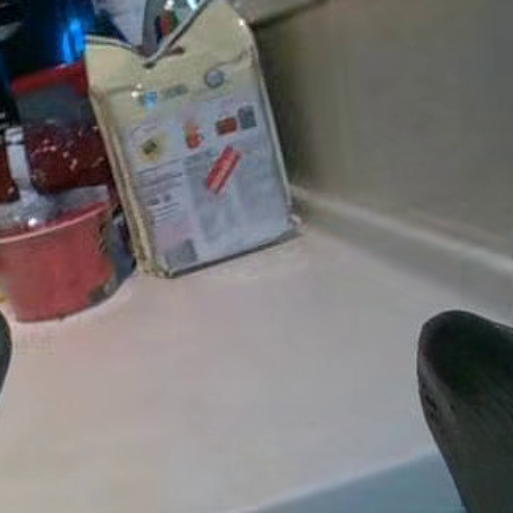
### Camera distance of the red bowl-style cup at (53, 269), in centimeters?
Maybe 54.7 centimeters.

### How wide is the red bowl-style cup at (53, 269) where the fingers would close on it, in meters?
About 0.099 meters across.

